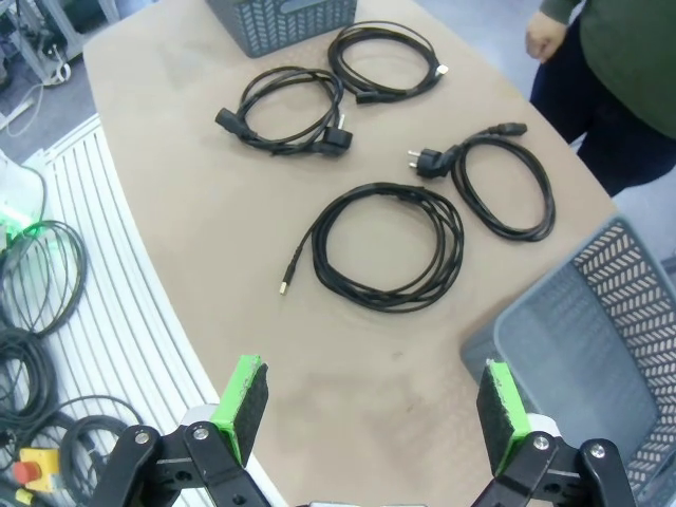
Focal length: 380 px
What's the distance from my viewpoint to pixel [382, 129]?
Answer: Depth: 499 mm.
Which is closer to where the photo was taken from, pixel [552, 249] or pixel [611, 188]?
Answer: Pixel [552, 249] is the nearer one.
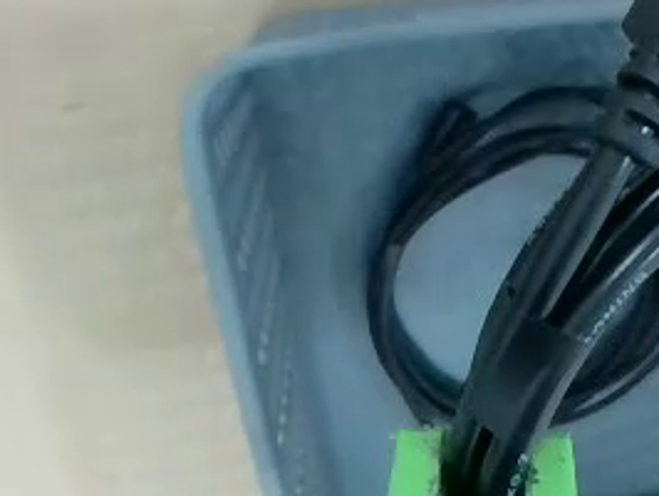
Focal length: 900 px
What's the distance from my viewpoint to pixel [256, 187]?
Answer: Depth: 345 mm.
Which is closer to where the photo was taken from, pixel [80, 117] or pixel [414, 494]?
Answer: Pixel [414, 494] is the nearer one.
